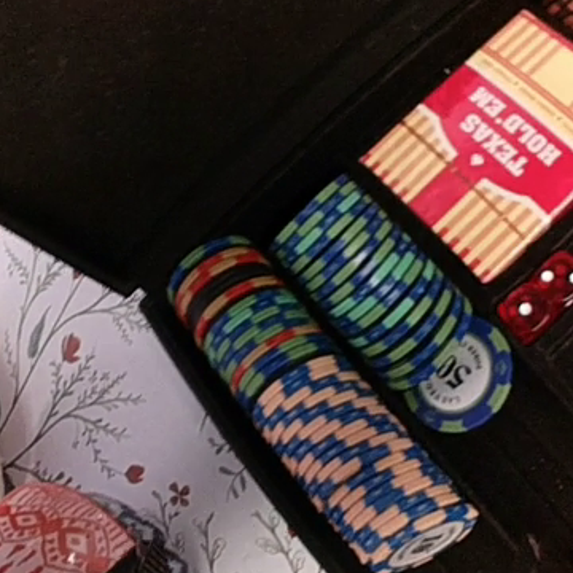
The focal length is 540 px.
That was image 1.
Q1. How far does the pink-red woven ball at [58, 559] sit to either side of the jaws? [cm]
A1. 13.5 centimetres to the left

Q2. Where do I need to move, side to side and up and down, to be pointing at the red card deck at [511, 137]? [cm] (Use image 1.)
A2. 5.9 centimetres to the right; 6.1 centimetres up

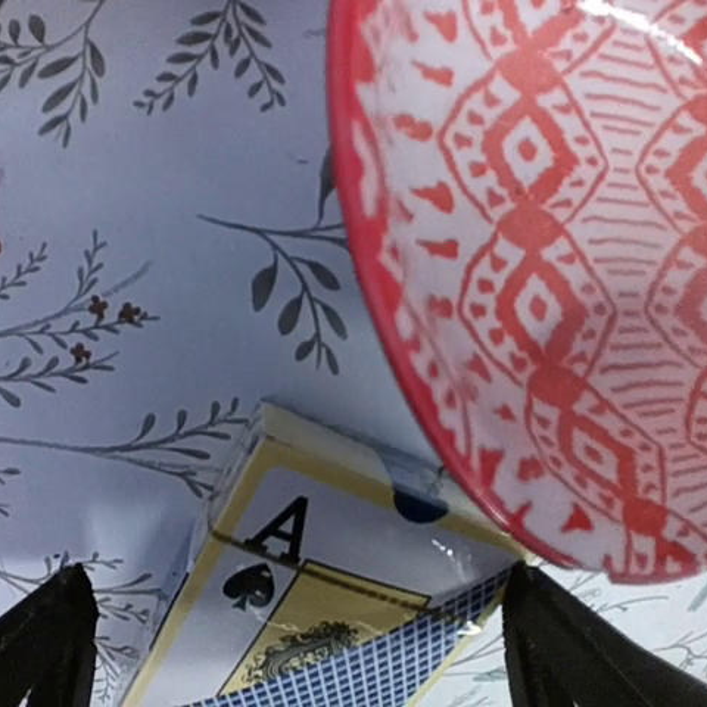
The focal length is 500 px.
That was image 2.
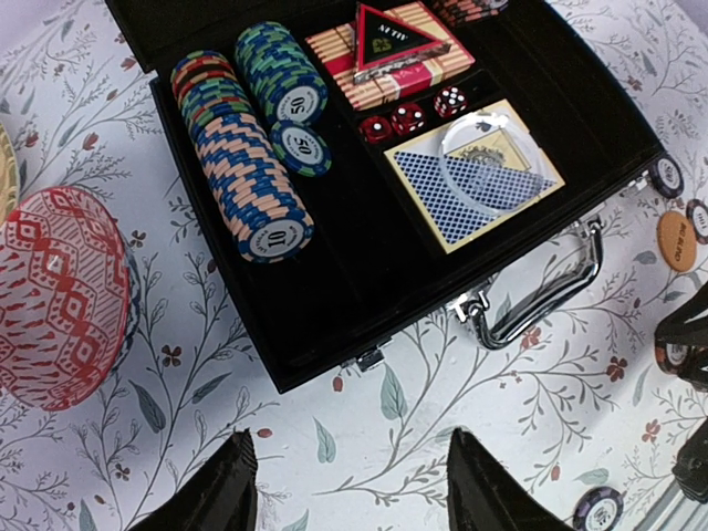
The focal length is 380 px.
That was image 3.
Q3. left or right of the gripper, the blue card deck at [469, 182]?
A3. right

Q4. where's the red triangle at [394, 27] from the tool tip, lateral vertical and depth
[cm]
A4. 2.6 centimetres to the right; 13.1 centimetres up; 18.5 centimetres forward

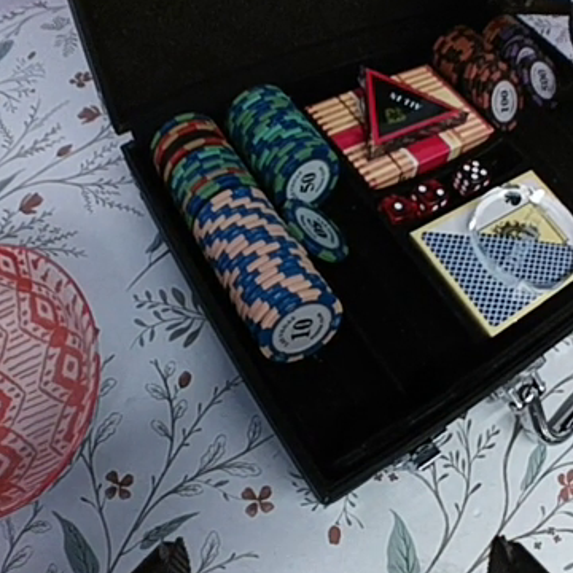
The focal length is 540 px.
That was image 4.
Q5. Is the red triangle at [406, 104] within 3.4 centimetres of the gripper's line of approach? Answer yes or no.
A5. no

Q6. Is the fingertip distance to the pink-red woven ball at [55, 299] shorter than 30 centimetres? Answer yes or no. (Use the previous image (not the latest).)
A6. yes

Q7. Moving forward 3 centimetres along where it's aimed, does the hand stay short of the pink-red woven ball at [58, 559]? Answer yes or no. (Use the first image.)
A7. yes

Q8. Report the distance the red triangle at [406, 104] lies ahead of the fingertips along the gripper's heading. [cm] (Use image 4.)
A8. 24.4 centimetres

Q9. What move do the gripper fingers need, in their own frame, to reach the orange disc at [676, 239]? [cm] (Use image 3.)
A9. 25.1 centimetres to the right; 0.9 centimetres up; 14.1 centimetres forward

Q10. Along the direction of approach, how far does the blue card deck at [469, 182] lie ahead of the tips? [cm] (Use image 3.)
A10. 12.6 centimetres

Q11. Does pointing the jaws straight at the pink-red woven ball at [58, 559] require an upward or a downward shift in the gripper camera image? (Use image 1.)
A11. down

